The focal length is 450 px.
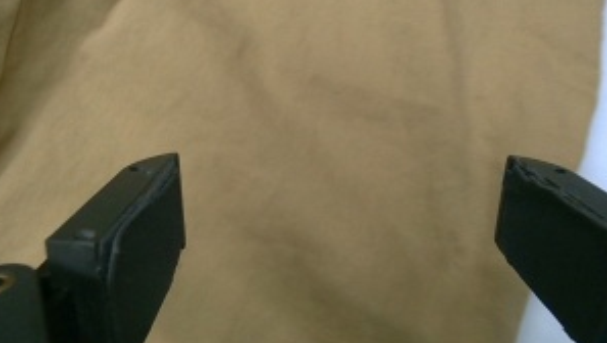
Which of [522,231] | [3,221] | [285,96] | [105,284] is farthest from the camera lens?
[285,96]

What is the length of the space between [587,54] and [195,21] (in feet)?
0.469

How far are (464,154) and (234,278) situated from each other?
82 mm

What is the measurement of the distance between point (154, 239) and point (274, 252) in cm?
5.9

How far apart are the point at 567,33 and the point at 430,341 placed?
12.1 centimetres

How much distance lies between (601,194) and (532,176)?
0.039ft

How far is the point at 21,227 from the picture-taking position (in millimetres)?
122

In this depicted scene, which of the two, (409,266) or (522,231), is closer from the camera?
(522,231)

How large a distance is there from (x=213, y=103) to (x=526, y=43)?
11.4 cm

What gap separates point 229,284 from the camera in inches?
5.09

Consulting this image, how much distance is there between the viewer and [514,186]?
3.54 inches

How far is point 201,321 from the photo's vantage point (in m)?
0.127

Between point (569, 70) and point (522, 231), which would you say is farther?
point (569, 70)

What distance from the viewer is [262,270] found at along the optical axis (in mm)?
131

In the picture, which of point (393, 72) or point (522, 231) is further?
point (393, 72)

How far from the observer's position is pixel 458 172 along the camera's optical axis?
0.141 meters

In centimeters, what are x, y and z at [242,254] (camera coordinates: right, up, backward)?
(-1.8, -2.4, -13.2)

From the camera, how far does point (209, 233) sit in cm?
13.4

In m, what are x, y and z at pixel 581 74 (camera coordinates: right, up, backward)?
(0.098, 0.034, -0.154)

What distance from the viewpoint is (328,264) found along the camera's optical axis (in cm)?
13.1

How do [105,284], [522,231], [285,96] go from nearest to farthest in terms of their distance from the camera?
[105,284] < [522,231] < [285,96]

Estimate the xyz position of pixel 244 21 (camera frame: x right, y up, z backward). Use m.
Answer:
(-0.022, 0.055, -0.161)

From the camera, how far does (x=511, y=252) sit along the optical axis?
9.1 cm
